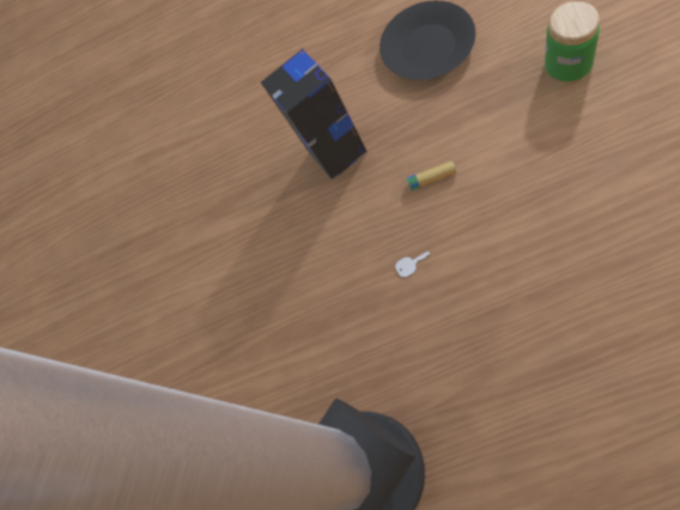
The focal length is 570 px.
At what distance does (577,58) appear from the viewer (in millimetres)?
763

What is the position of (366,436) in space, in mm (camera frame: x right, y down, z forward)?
(27, 181, 577)

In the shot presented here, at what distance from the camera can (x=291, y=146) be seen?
3.026 ft

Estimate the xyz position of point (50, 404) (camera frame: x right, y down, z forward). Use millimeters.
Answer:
(-108, 56, 216)

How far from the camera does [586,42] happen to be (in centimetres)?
74.2

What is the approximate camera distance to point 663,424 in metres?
0.652

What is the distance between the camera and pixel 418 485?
0.674m

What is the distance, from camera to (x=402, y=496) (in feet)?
2.212

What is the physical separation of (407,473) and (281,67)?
526 mm

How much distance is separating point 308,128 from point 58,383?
570mm

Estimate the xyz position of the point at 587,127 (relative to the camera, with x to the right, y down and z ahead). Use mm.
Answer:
(348, -180, 789)

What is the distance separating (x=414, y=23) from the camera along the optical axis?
92.2 cm

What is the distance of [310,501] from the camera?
444 millimetres

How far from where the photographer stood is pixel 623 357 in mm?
685
